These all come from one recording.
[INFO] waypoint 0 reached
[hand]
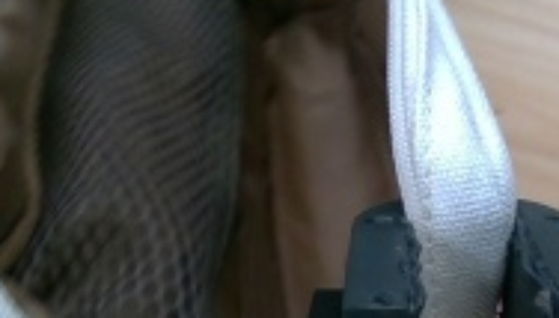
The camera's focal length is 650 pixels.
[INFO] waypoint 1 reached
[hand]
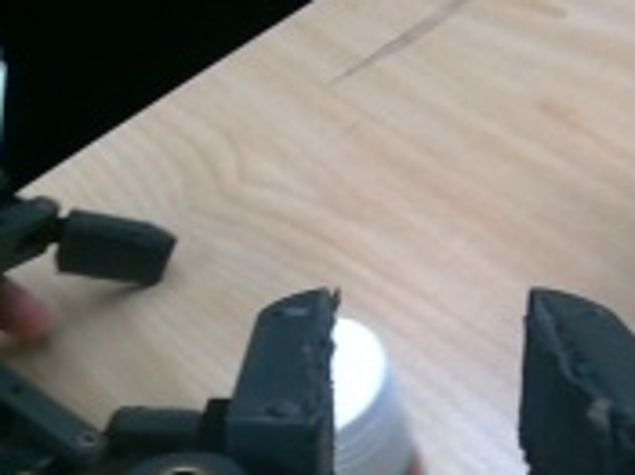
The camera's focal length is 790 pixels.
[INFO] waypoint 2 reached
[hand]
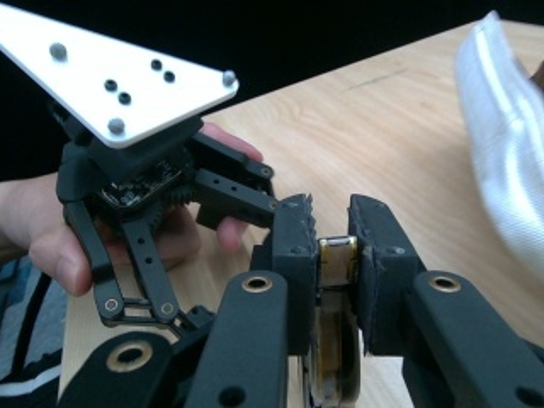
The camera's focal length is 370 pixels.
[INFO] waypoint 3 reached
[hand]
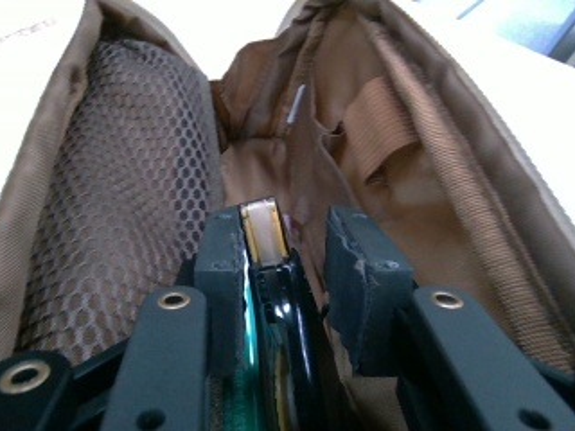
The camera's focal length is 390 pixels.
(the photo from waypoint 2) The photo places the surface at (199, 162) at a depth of 0.216 m.
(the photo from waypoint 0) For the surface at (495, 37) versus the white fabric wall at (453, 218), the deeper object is the surface at (495, 37).
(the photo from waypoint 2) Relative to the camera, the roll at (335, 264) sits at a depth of 0.088 m.
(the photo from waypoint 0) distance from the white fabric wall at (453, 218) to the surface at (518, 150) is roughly 0.135 m
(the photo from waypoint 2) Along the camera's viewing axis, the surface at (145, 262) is 0.171 m out.
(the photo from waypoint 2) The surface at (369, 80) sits 0.441 m from the camera.
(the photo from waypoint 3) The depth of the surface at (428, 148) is 0.093 m.
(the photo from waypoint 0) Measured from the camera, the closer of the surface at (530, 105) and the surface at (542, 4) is the surface at (530, 105).
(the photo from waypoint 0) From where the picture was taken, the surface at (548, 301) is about 0.073 m away.
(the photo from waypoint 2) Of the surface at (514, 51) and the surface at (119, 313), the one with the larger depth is the surface at (514, 51).
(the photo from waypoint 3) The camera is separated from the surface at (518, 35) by 1.585 m.
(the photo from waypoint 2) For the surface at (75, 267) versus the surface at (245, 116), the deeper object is the surface at (245, 116).
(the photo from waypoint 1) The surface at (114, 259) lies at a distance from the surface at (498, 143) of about 0.154 m.
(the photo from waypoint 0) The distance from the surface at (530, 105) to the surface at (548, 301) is 0.168 m.
